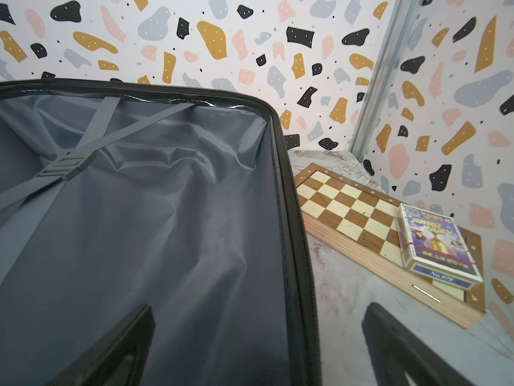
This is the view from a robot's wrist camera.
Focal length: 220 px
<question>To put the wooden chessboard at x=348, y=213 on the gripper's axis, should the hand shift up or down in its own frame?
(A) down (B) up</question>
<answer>A</answer>
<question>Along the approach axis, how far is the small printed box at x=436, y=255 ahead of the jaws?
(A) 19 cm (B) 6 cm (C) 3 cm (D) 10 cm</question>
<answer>D</answer>
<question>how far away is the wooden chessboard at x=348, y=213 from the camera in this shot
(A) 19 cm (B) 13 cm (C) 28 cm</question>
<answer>C</answer>
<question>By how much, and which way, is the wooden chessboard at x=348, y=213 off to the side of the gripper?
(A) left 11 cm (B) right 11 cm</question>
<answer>B</answer>
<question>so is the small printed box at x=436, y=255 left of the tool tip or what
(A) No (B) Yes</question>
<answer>A</answer>
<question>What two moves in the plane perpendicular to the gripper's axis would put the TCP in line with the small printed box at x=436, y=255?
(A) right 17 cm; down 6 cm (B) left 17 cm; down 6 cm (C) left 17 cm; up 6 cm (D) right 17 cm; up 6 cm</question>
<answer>A</answer>
